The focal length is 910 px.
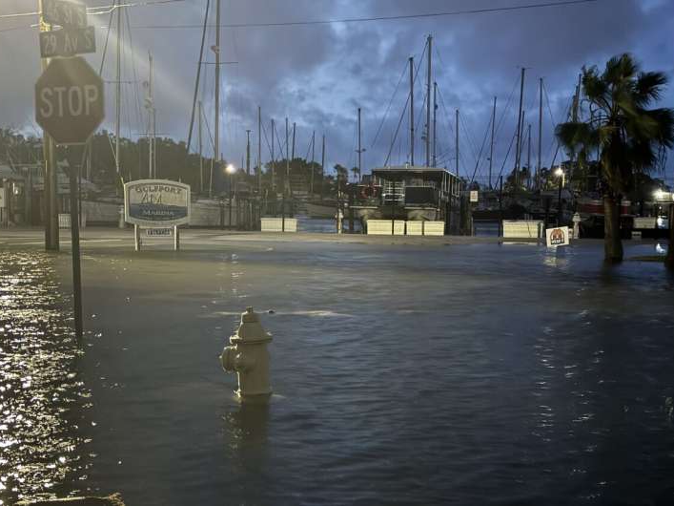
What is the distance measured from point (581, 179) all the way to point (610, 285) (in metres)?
11.8

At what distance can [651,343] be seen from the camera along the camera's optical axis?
10.9m

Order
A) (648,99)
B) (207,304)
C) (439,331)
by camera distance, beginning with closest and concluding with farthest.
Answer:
1. (439,331)
2. (207,304)
3. (648,99)

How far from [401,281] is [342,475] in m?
13.9

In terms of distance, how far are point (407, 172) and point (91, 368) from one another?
4569 centimetres

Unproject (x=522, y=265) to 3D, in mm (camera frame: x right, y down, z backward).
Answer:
(5115, 355, -25009)

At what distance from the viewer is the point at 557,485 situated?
5.26m

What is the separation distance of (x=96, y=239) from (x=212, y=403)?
3044 cm

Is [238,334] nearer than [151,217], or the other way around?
[238,334]

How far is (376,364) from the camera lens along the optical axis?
917cm

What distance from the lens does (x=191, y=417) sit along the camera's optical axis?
6741 millimetres

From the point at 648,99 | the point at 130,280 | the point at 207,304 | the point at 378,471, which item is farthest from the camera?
the point at 648,99

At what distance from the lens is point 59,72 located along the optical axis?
966cm

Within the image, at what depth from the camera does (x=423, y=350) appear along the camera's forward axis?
397 inches

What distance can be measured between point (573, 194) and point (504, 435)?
59470 millimetres

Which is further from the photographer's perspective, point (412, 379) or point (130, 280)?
point (130, 280)

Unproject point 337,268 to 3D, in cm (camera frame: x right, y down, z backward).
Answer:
(2, 40, -2278)

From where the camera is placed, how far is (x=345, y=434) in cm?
632

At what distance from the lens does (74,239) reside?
990cm

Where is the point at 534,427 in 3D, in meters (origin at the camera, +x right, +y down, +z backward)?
(1.44, 1.27, -6.63)

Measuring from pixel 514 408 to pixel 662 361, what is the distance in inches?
122

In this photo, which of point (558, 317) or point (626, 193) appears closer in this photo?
point (558, 317)

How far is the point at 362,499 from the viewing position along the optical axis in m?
4.94
